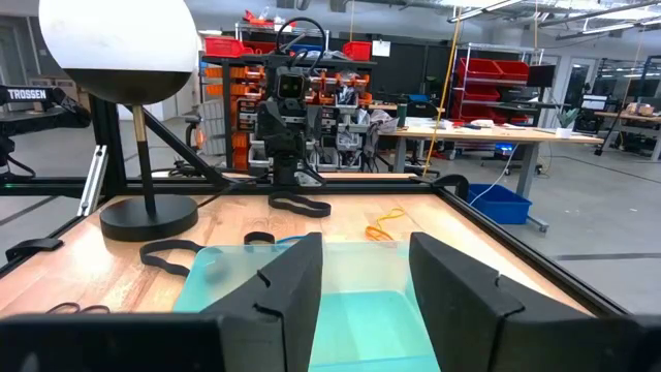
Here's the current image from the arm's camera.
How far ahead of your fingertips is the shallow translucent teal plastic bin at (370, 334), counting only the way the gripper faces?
about 7.2in
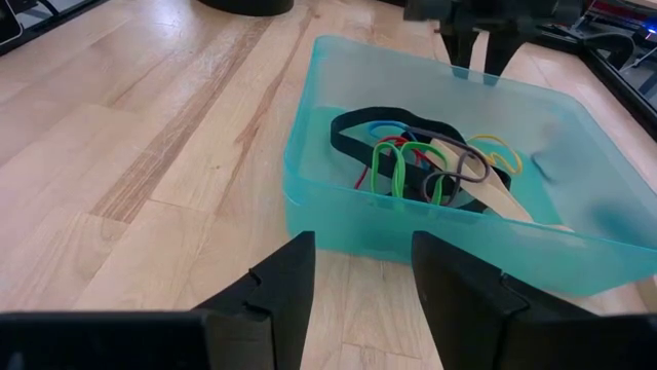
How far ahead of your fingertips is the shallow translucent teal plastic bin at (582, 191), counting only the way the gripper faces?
about 6.6in
